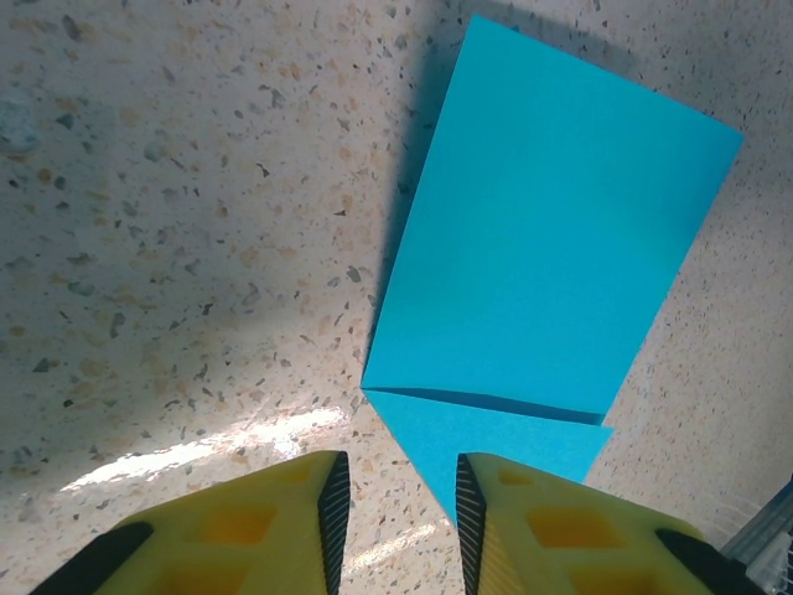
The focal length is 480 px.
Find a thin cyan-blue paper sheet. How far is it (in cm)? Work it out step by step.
Position in the image: (568, 189)
Edge pixels: (446, 449), (609, 74)
Apparent size = sqrt((609 - 446)^2 + (449 - 74)^2) = 409 px
Actual size: about 11.6 cm
Distance = focal length * actual size / apparent size = 480 * 11.6 / 409 = 13.6 cm
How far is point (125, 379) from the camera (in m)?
0.10
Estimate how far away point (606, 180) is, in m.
0.13
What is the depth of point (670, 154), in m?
0.14
